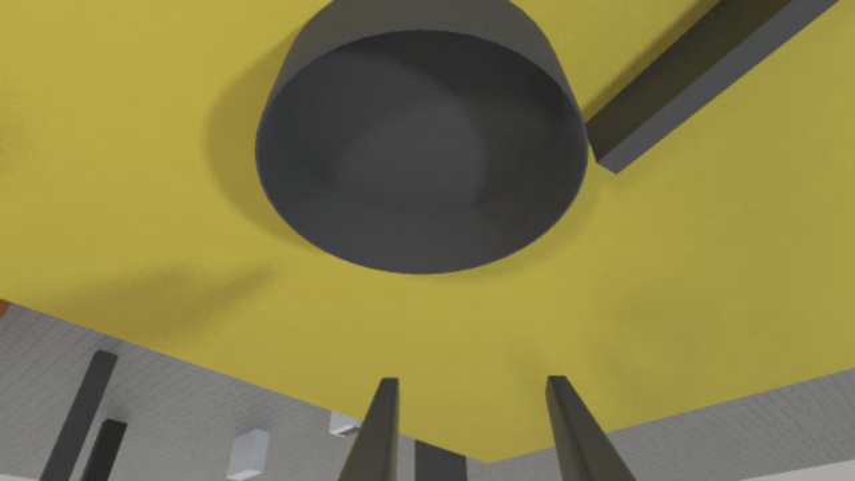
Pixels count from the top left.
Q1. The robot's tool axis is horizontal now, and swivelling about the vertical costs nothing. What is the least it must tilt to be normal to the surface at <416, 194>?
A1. roughly 90°

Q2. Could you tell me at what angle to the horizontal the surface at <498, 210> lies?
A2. roughly 86°

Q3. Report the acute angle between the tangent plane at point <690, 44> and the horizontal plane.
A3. roughly 90°

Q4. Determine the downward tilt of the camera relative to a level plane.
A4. roughly 39°

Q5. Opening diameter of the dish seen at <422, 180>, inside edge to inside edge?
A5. roughly 11.4cm

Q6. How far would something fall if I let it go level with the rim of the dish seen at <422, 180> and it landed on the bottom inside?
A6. roughly 3.3cm

